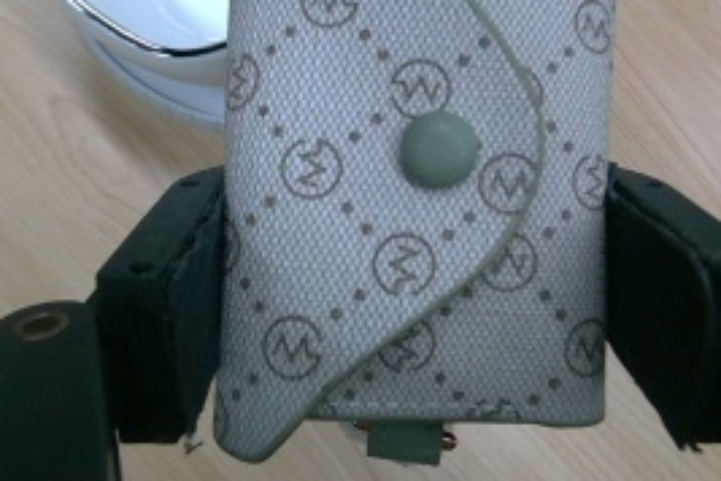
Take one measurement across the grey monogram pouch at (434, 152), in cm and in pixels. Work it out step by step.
Real size ≈ 5.4 cm
Edges: (228, 145), (606, 158)
Size in pixels = √((606 - 228)² + (158 - 145)²) = 378 px
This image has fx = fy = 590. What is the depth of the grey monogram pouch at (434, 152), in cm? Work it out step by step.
Distance from the camera = focal length · real size / size in pixels = 590 · 5.4 / 378 = 8.4 cm
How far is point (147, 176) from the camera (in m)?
0.24
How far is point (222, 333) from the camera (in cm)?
8.4
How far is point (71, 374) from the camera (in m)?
0.06
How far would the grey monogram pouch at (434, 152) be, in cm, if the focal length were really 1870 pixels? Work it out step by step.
Distance from the camera = focal length · real size / size in pixels = 1870 · 5.4 / 378 = 26.7 cm
